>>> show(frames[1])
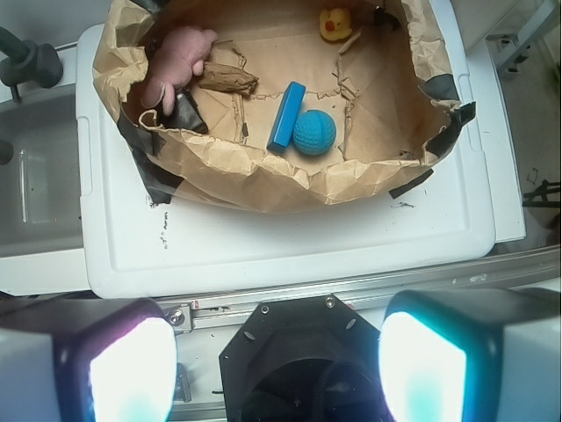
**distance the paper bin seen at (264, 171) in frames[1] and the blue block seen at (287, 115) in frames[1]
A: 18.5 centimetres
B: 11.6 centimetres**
B: 11.6 centimetres

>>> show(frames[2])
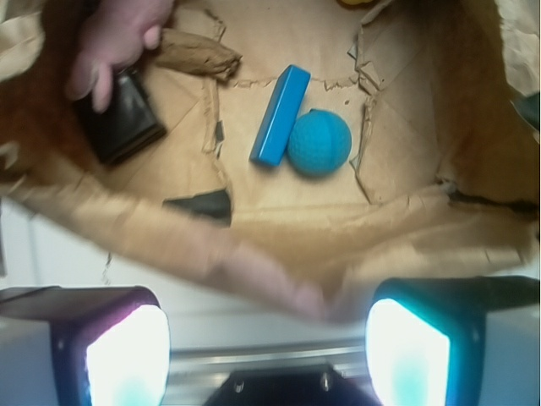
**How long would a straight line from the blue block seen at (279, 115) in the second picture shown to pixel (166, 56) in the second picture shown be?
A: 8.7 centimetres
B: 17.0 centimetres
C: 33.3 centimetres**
A: 8.7 centimetres

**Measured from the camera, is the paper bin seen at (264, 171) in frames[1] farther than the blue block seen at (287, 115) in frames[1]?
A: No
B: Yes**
A: No

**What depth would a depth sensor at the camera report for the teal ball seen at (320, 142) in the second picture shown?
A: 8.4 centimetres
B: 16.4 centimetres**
B: 16.4 centimetres

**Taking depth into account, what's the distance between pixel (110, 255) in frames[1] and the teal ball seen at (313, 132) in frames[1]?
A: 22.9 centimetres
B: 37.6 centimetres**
A: 22.9 centimetres

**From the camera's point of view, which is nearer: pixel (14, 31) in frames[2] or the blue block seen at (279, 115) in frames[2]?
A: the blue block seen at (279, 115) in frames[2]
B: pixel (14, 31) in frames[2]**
B: pixel (14, 31) in frames[2]

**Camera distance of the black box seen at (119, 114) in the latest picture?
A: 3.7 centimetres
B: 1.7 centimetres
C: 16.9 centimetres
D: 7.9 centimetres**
C: 16.9 centimetres

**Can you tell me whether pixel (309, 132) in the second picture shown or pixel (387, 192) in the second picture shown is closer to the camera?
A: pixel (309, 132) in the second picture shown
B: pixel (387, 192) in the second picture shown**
A: pixel (309, 132) in the second picture shown

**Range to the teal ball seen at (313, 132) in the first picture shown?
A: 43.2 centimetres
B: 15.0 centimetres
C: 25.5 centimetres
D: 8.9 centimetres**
C: 25.5 centimetres

